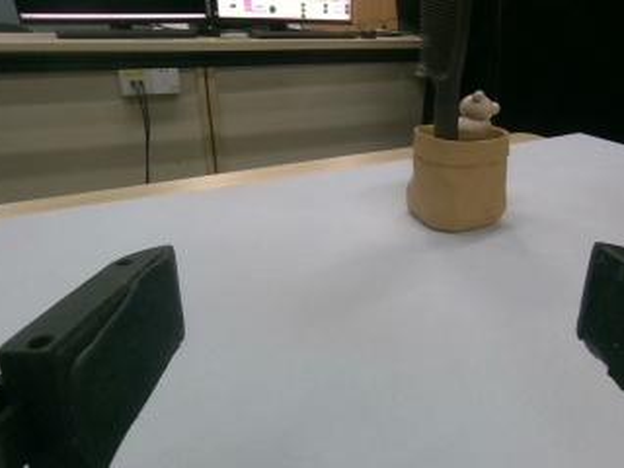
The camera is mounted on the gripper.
Operator: The surface at (580,422): more than 300 millimeters from the lens or not?
Robot: nope
Operator: Which is the more faraway one, the surface at (188,363) or the holder seen at (459,176)?
Robot: holder seen at (459,176)
Operator: Given 400 millimeters, is the surface at (426,160) nearer the camera than that?
Robot: yep
Operator: Estimate the camera's range to the surface at (176,211). (in millimetres)
Robot: 383
Operator: Give the 3D distance separating the surface at (379,238) and the holder seen at (459,176). (in millimetres)
Robot: 79
